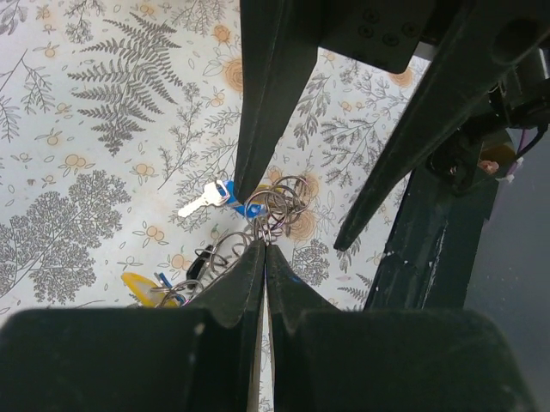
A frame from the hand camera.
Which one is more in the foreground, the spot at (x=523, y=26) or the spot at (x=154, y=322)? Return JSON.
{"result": "spot at (x=154, y=322)"}

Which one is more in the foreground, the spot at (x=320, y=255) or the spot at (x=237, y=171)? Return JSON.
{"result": "spot at (x=237, y=171)"}

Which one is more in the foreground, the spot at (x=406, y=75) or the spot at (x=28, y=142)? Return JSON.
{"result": "spot at (x=28, y=142)"}

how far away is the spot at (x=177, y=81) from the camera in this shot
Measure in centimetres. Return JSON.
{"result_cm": 34.9}

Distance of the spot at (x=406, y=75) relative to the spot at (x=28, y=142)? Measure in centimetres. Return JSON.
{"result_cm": 44.5}

